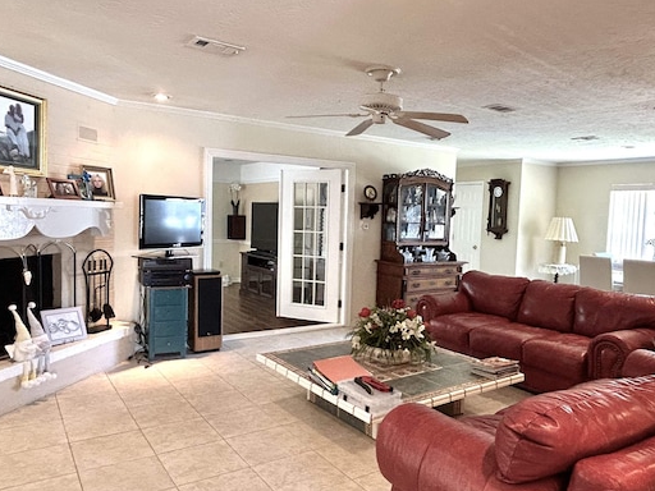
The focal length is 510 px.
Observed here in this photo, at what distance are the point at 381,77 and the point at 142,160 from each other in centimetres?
260

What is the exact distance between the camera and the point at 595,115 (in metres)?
4.72

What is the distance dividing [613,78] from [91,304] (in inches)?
180

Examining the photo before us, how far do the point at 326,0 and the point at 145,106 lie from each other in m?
3.08

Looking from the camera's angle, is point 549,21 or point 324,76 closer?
point 549,21

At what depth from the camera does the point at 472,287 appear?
5.07 m

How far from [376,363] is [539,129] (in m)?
3.59

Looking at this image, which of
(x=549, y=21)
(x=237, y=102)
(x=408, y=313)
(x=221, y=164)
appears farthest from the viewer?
(x=221, y=164)

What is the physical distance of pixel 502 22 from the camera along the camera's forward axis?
261 centimetres

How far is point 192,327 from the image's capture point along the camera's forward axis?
16.6ft

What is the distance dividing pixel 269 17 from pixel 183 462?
2.43m

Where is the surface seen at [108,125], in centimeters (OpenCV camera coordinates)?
(-198, -108, 477)

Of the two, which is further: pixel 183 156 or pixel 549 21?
pixel 183 156

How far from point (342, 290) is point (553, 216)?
444 cm

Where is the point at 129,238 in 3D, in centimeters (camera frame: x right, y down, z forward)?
(-187, -7, 497)

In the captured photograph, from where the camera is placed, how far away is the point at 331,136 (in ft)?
20.1

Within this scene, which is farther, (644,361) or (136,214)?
(136,214)

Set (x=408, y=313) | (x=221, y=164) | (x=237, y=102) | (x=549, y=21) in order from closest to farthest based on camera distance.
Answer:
(x=549, y=21)
(x=408, y=313)
(x=237, y=102)
(x=221, y=164)

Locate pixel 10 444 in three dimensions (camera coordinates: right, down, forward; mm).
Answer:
(-1838, 1158, 3077)

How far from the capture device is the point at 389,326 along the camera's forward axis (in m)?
3.31

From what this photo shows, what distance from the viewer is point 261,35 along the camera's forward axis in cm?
292

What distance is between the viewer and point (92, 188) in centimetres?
448

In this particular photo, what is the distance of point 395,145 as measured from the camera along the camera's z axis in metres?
6.67
